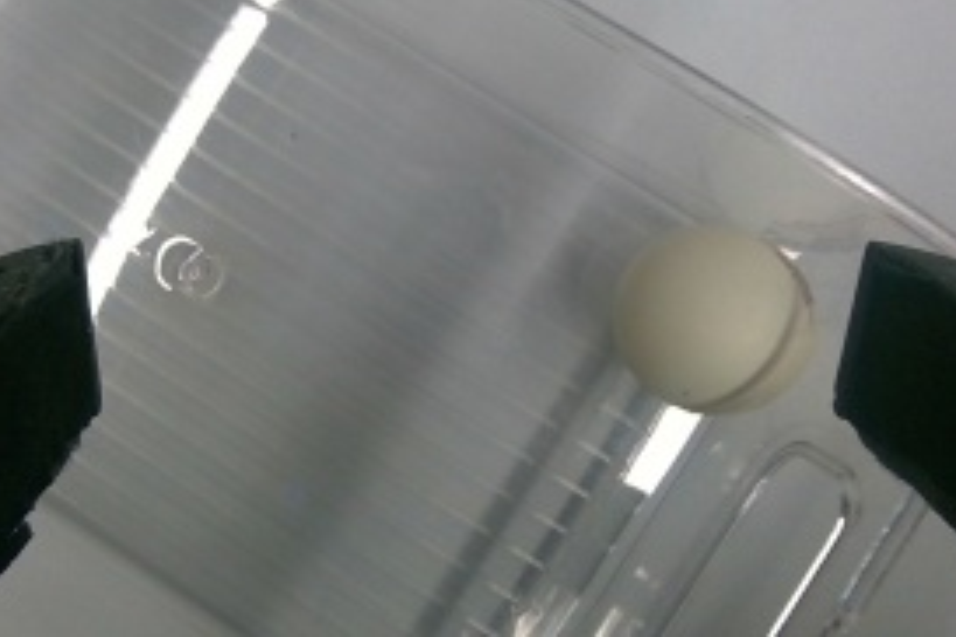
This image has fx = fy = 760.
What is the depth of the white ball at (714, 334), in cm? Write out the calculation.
Actual span ≈ 3.7 cm
Edges: (714, 229), (714, 414)
Span in the image = 414 - 229 = 185 px
Depth = focal length · actual span / span in the image = 760 · 3.7 / 185 = 15.2 cm
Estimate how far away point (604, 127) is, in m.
0.190
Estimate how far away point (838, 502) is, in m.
0.189
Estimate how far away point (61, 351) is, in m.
0.081
